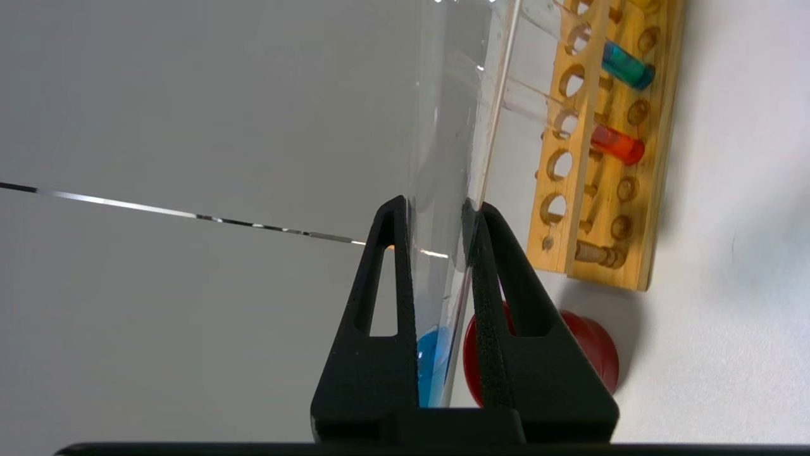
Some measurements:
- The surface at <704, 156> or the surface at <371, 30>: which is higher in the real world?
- The surface at <371, 30>.
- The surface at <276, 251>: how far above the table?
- 22.5 centimeters.
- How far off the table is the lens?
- 29.1 centimeters.
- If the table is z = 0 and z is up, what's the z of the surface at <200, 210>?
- 30.0 centimeters.
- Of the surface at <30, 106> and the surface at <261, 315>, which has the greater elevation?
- The surface at <30, 106>.
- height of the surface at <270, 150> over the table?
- 24.8 centimeters.
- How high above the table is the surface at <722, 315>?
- 0.0 centimeters.
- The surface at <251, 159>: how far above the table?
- 26.4 centimeters.
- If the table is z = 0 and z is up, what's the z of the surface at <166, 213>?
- 32.8 centimeters.
